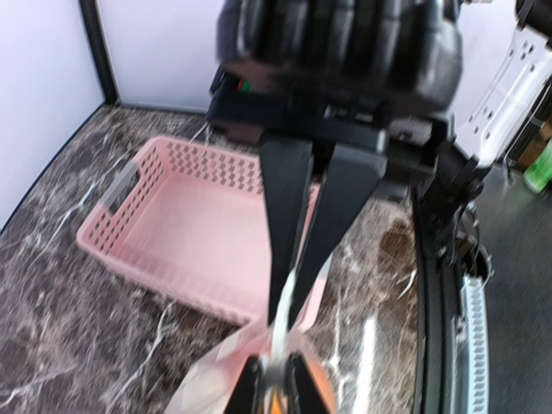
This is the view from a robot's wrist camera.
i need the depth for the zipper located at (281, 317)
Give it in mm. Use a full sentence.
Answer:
As far as I can tell, the zipper located at (281, 317) is 105 millimetres from the camera.
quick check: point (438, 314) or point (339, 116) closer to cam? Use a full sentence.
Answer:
Of point (339, 116) and point (438, 314), the one nearer the lens is point (339, 116).
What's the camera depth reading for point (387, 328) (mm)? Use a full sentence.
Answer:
Along the camera's viewing axis, point (387, 328) is 346 millimetres out.
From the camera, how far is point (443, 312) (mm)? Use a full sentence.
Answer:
Point (443, 312) lies at roughly 359 millimetres from the camera.
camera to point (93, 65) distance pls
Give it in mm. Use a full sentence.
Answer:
Point (93, 65) sits 584 millimetres from the camera.
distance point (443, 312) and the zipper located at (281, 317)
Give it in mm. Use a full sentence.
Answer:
The distance from point (443, 312) to the zipper located at (281, 317) is 371 millimetres.
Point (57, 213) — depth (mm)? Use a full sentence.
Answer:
Along the camera's viewing axis, point (57, 213) is 425 millimetres out.
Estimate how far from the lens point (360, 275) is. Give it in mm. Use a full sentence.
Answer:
Seen from the camera, point (360, 275) lies at a depth of 393 millimetres.
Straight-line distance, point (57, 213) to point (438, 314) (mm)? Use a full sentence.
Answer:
As the crow flies, point (57, 213) to point (438, 314) is 630 millimetres.
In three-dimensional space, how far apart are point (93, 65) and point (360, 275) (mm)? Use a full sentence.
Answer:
The segment joining point (93, 65) and point (360, 275) has a length of 741 millimetres.
